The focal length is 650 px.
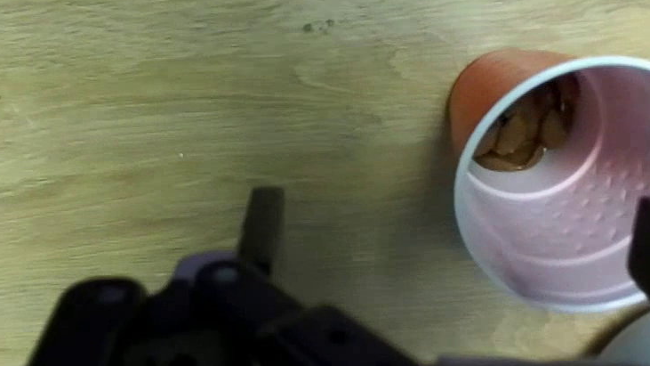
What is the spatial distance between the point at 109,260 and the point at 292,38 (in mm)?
169

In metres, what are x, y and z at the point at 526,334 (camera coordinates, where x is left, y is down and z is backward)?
(-0.123, 0.092, -0.403)

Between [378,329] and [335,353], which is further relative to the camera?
[378,329]

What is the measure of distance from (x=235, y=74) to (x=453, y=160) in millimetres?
129

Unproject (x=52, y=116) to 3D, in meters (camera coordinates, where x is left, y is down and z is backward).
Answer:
(0.149, -0.037, -0.355)

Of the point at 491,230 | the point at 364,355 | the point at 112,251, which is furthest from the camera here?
the point at 112,251

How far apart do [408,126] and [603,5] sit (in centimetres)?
11.7

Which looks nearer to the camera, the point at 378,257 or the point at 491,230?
the point at 491,230

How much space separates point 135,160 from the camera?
0.364 metres

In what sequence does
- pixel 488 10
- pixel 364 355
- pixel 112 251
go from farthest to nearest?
pixel 112 251, pixel 488 10, pixel 364 355

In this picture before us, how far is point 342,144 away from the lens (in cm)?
36.0

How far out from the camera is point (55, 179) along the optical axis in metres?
0.367

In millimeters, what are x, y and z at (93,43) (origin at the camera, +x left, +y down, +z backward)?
(122, -74, -341)

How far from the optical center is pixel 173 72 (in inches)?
13.64

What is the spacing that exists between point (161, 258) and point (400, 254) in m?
0.140

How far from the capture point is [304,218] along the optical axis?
37.6 cm

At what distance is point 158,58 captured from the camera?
34.4 centimetres

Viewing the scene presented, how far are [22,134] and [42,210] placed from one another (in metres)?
0.045

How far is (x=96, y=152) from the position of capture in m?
0.362

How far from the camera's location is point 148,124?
0.356 metres

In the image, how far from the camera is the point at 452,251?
1.258 feet

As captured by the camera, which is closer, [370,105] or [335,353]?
[335,353]

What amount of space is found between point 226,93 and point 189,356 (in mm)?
248
